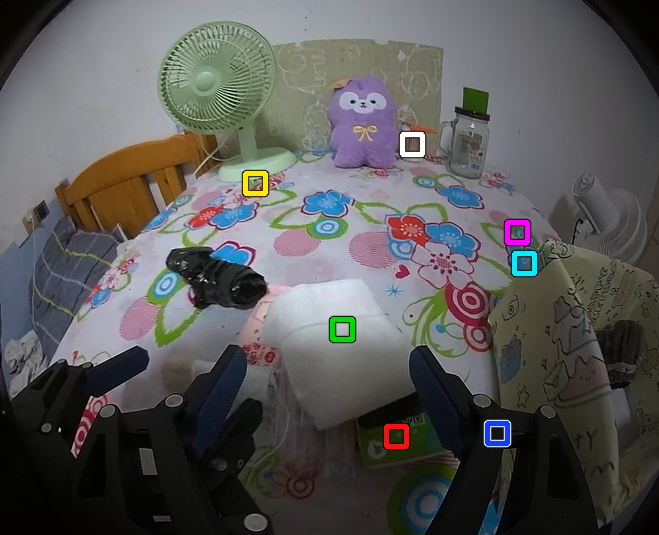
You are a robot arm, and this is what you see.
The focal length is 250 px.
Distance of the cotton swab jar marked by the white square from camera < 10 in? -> No.
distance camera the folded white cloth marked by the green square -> By my estimate, the folded white cloth marked by the green square is 5.5 in from the camera.
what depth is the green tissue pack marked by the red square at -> The camera is separated from the green tissue pack marked by the red square by 4.6 in.
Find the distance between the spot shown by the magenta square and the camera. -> In camera coordinates, the spot shown by the magenta square has a depth of 11.2 in.
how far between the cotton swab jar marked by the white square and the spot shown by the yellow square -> The 3D distance between the cotton swab jar marked by the white square and the spot shown by the yellow square comes to 12.9 in.
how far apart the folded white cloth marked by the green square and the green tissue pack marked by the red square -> The segment joining the folded white cloth marked by the green square and the green tissue pack marked by the red square has a length of 2.7 in.
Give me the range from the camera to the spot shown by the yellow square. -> In this image, the depth of the spot shown by the yellow square is roughly 16.9 in.
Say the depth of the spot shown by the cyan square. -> The distance between the camera and the spot shown by the cyan square comes out to 9.4 in.
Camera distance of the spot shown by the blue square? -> From the viewpoint of this photo, the spot shown by the blue square is 2.0 in away.
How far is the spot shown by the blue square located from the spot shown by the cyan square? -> Straight-line distance, the spot shown by the blue square to the spot shown by the cyan square: 10.8 in.
